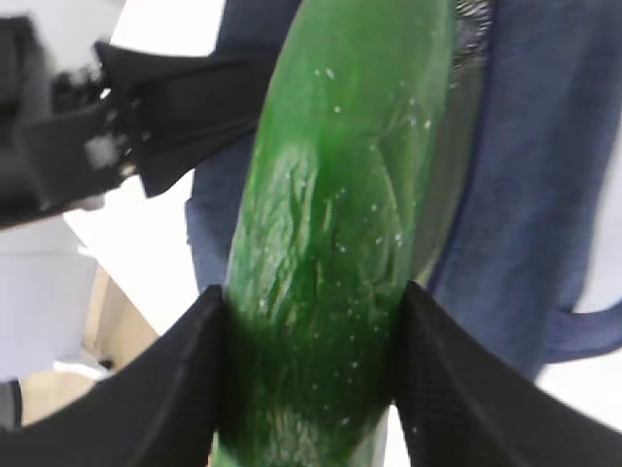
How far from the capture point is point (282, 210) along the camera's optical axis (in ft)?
0.308

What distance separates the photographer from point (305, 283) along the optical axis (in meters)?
0.093

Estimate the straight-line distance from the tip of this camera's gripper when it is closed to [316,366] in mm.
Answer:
26

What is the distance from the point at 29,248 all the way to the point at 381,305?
1547 mm

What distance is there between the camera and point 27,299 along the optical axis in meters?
1.450

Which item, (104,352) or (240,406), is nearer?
(240,406)

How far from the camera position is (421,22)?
94 millimetres

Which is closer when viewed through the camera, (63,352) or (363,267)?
(363,267)

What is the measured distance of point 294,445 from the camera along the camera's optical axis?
0.098m

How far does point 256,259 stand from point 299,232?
0.011 meters

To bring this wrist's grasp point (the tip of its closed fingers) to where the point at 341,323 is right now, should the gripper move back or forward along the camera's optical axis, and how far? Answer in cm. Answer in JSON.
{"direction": "back", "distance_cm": 2.6}

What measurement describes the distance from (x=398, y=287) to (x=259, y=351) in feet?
0.103

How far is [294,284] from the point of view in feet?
0.306

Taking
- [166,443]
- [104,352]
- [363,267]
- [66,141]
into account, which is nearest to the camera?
[166,443]

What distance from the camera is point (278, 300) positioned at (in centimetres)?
9.4

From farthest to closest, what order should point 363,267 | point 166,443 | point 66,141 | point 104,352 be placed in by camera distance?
point 104,352, point 66,141, point 363,267, point 166,443

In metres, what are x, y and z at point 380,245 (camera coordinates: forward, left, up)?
(0.095, -0.013, -0.006)

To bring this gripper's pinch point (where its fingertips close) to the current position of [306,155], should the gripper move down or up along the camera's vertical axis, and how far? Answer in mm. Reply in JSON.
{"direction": "up", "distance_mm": 37}

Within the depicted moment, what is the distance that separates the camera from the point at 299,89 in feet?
0.312

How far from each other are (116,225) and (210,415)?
516 millimetres

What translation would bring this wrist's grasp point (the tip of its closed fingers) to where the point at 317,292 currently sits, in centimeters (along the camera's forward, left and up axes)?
(-2.8, -0.2, 1.0)

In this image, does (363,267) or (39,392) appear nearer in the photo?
(363,267)

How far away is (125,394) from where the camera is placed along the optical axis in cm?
7.4

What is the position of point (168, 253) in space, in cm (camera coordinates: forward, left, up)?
(51.8, 15.6, -4.1)

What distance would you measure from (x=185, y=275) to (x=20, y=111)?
1.125 ft

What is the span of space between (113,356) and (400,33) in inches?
67.51

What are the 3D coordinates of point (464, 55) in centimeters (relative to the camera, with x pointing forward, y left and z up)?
(19.9, -6.3, 6.6)
